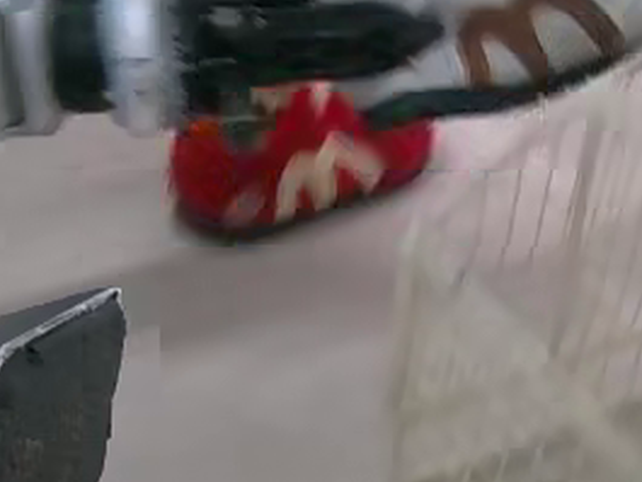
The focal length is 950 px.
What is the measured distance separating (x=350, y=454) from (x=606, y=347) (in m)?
0.119

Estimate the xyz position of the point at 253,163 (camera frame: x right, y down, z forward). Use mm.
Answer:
(-30, -35, 428)

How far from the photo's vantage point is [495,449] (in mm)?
343

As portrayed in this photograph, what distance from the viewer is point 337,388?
366 mm

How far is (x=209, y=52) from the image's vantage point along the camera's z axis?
339 mm

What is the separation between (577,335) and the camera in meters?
0.388

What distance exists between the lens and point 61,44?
34.1cm

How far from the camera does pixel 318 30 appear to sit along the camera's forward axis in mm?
344

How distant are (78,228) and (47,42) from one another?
0.426 ft

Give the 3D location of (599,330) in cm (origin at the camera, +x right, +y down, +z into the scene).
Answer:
(11.7, 3.8, 39.0)

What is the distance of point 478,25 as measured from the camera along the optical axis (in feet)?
1.188

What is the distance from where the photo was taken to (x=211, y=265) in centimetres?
43.2

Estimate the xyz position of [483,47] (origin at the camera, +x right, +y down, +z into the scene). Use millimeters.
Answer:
(63, -75, 360)

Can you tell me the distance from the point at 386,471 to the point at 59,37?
19.2cm

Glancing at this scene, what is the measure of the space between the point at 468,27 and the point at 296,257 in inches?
5.33

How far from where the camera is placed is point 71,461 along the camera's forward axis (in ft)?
0.292
